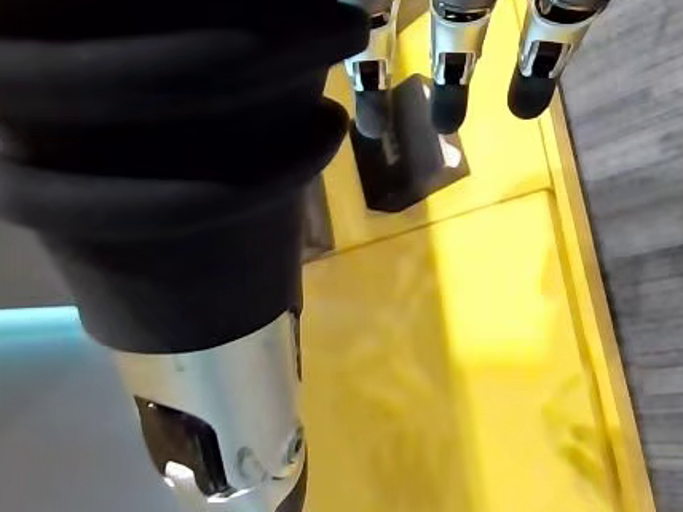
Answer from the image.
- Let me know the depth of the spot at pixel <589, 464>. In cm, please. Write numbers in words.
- Thirty-nine centimetres
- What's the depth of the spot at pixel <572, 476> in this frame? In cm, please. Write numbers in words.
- Thirty-nine centimetres
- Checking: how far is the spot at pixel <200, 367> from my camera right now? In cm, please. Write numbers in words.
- Six centimetres
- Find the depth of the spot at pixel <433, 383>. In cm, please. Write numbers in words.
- Forty-eight centimetres
